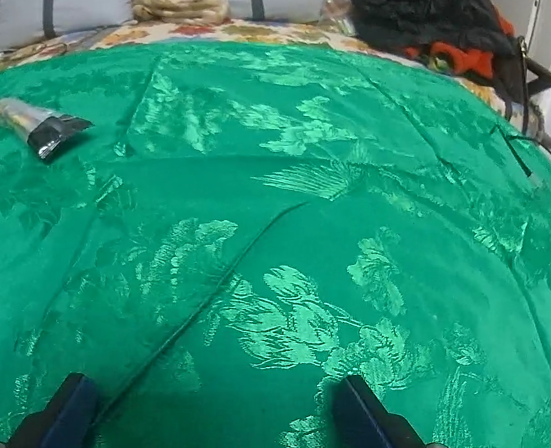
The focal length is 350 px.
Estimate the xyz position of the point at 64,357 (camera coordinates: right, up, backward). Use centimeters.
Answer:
(-8.0, -5.0, -10.8)

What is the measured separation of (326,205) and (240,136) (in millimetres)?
87

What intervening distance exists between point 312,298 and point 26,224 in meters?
0.157

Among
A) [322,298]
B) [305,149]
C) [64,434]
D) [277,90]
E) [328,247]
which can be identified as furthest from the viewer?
[277,90]

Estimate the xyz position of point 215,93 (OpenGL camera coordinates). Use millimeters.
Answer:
(-50, 121, -300)

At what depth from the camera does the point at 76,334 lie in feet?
0.382

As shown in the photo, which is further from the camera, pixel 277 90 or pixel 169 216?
pixel 277 90

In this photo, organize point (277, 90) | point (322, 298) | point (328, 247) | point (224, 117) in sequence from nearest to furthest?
point (322, 298) → point (328, 247) → point (224, 117) → point (277, 90)

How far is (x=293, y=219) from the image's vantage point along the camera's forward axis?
0.181m

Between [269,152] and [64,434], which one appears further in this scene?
[269,152]

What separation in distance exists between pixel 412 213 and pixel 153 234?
0.490ft

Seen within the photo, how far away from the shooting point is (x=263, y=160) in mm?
221

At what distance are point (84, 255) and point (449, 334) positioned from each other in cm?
17.6

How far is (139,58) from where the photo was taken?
38.7cm

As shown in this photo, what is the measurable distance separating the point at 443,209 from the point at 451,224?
1.4 cm

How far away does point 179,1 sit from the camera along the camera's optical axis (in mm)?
937

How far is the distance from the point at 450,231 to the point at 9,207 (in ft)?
0.888

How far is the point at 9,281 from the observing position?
12.9 cm

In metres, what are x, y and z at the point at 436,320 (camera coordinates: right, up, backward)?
(0.077, -0.041, -0.147)

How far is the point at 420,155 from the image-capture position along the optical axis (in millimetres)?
264

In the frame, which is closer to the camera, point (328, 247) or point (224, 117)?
point (328, 247)

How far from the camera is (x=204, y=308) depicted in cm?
13.5

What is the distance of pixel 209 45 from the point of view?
1.450 feet
